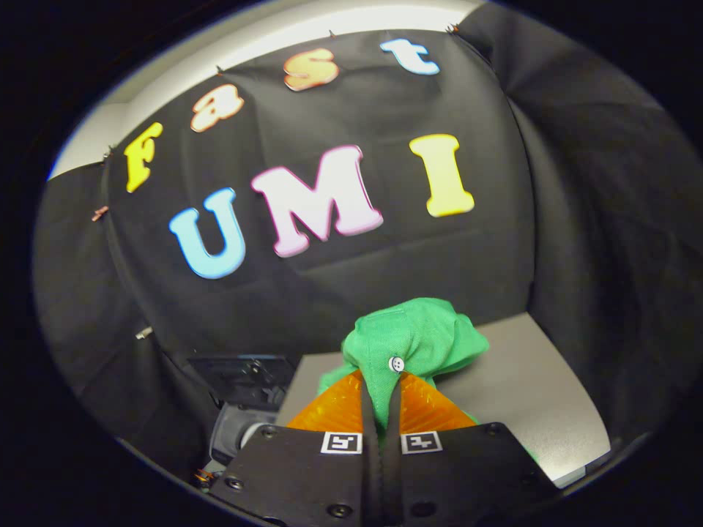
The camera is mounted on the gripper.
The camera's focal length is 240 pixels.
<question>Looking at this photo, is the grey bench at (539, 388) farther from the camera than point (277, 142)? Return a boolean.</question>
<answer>False</answer>
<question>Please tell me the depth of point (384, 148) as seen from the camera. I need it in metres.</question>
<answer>The depth is 0.664 m.</answer>
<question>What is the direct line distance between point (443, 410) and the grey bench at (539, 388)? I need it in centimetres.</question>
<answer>About 18.2 cm.</answer>
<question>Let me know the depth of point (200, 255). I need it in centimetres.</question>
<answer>Roughly 76.4 cm from the viewpoint.</answer>
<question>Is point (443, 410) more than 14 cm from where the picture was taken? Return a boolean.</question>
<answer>False</answer>
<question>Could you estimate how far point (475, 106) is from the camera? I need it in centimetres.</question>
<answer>I'd say 58.2 cm.</answer>
